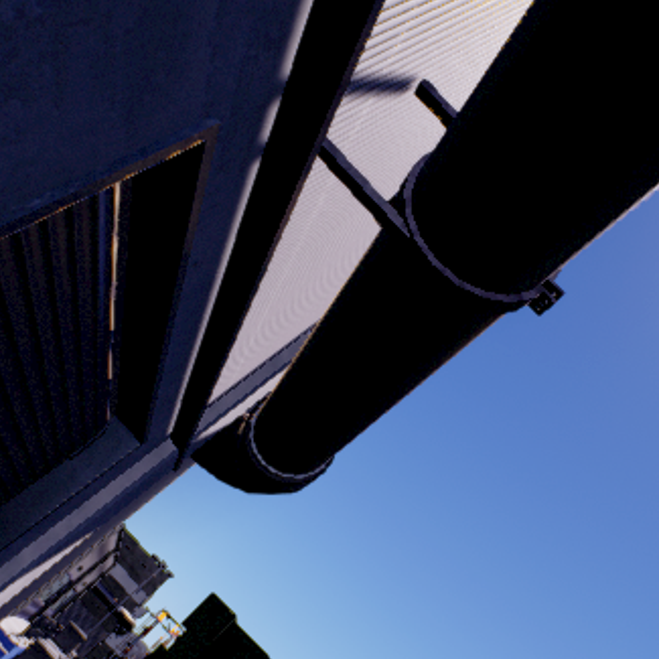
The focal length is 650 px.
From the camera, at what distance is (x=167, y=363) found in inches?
217

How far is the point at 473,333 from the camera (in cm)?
436

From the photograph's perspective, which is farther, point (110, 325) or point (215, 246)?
point (110, 325)

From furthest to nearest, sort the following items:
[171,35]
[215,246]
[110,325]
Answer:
[110,325] → [215,246] → [171,35]

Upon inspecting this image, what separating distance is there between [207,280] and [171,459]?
4370mm

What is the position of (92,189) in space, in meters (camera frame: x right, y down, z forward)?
(-0.90, -0.53, 2.61)

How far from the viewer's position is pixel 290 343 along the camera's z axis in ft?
30.5

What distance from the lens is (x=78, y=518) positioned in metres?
7.62

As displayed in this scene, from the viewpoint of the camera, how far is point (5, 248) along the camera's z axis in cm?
316

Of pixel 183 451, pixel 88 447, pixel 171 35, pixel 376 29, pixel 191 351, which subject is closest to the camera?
pixel 171 35

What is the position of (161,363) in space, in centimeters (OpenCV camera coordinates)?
(-130, 29, 521)

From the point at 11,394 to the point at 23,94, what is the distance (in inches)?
118

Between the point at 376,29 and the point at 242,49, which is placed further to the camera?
the point at 376,29

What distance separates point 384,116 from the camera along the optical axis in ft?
14.7

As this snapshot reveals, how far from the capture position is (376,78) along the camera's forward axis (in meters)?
3.85

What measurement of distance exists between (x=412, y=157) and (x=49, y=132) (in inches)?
161

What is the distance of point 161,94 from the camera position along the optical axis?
2522 mm

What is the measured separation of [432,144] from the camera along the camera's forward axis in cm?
606

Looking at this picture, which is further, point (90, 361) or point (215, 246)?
point (90, 361)

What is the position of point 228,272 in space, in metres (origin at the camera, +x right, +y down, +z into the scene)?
(-0.69, -0.38, 4.63)

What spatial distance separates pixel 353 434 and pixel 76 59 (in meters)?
4.90

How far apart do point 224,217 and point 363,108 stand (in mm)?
1115

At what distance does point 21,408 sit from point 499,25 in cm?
441
